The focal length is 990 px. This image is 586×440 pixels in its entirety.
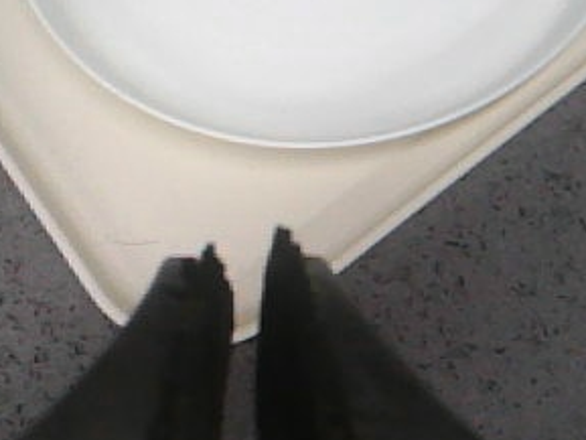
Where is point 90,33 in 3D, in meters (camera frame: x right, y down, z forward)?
(-0.058, -0.053, 0.280)

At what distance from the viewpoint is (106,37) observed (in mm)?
281

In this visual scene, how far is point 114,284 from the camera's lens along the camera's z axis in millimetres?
262

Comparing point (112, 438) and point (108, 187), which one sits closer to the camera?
point (112, 438)

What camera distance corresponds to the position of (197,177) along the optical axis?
10.71 inches

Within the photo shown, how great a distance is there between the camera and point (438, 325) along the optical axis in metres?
0.256

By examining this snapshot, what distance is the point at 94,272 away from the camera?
25.8cm

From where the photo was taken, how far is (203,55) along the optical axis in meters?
0.282

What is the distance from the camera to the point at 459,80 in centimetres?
27.3

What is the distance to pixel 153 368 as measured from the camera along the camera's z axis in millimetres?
91

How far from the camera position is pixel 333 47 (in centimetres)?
28.0

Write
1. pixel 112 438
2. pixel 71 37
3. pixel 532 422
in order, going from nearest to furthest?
pixel 112 438
pixel 532 422
pixel 71 37

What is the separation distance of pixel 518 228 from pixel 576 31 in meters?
0.054

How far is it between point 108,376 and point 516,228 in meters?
0.188

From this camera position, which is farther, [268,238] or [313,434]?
[268,238]

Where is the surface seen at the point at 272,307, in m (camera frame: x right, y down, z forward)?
(-0.002, 0.010, 0.115)

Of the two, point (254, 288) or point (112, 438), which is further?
point (254, 288)

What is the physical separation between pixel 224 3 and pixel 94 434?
0.732ft

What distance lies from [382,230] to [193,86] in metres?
0.067

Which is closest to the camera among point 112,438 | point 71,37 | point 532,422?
point 112,438

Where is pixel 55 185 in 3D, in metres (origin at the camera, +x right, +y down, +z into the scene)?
(-0.066, -0.009, 0.273)

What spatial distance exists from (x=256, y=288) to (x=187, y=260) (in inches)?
5.62

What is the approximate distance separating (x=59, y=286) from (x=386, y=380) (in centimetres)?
19.0
